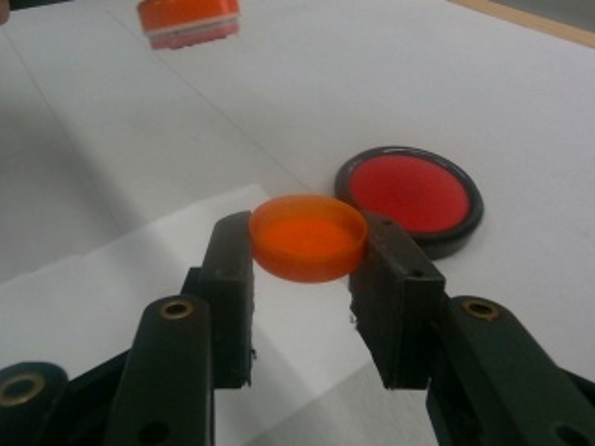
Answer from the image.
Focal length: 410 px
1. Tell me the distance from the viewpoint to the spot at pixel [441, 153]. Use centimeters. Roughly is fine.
24 centimeters
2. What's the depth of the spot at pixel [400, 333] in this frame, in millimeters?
75 millimeters
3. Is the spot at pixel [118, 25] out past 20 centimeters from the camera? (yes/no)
yes
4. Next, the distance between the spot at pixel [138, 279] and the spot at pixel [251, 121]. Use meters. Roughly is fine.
0.13 meters
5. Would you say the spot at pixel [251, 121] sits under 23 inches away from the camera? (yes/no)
yes
